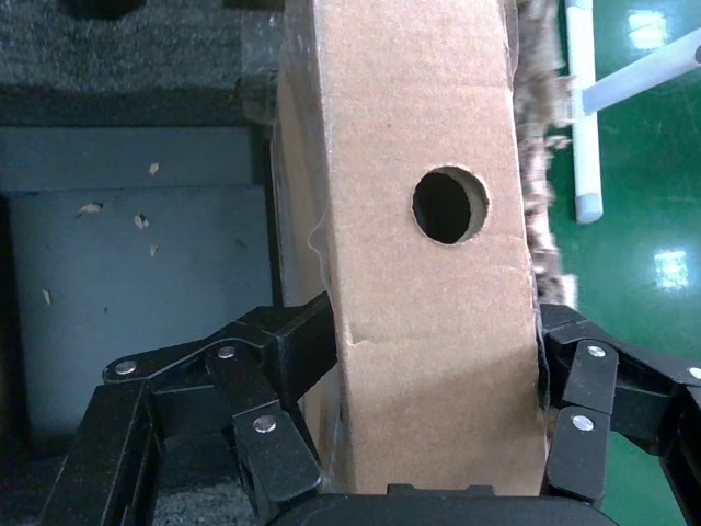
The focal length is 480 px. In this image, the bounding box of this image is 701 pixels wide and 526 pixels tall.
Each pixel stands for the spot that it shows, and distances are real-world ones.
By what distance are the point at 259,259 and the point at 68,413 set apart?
16.9cm

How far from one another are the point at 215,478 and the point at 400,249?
0.754ft

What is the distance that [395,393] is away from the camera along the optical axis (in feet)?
0.382

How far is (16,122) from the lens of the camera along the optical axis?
302mm

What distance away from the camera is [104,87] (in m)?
0.266

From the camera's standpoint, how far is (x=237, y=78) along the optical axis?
0.894ft

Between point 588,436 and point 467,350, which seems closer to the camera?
point 588,436

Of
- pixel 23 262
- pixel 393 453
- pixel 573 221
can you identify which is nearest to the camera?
pixel 393 453

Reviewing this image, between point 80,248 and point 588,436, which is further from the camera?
point 80,248

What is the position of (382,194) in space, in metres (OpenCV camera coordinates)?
(0.008, -0.017, 0.117)

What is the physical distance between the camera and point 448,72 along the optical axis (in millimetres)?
119

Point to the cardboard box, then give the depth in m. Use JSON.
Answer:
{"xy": [415, 111], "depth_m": 0.118}

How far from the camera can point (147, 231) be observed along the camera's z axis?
350mm

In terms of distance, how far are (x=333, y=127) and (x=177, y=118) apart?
23.4 cm

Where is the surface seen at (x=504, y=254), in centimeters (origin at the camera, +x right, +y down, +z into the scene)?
(3.9, -0.2, 11.9)

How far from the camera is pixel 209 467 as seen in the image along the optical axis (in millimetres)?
289

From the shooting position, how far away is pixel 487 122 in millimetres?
119
